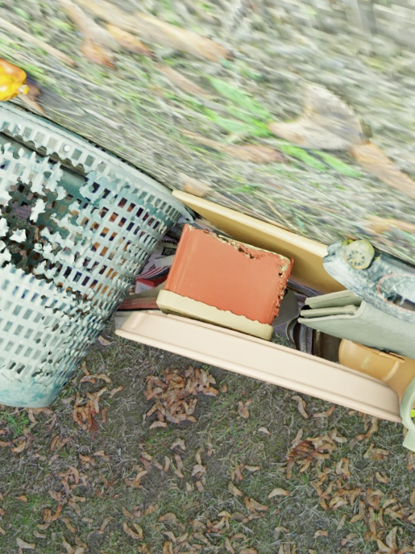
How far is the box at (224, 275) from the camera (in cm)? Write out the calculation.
Endpoints: (169, 268), (280, 305)
True span ≈ 9.3 cm
Span in pixels = √((280 − 169)² + (305 − 268)²) = 117 px
Focal length ≈ 740 px
Depth = focal length × true span ÷ span in pixels = 740 × 9.3 ÷ 117 = 58.8 cm
